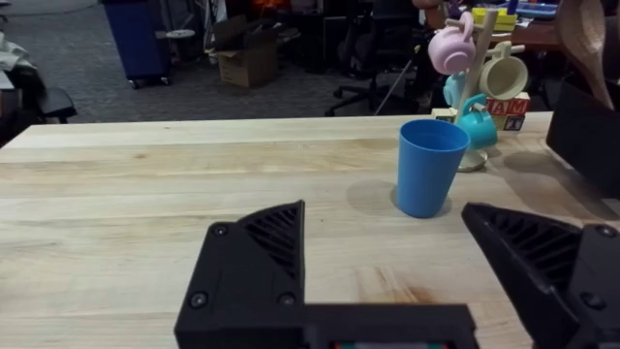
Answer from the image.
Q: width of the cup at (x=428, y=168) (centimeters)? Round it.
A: Somewhere near 6 cm.
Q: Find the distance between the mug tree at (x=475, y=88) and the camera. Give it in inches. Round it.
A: About 19 in.
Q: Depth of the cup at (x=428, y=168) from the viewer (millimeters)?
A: I'd say 382 mm.
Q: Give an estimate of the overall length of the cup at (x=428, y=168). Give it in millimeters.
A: About 117 mm.
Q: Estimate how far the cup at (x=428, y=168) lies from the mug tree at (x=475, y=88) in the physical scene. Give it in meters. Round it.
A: 0.18 m
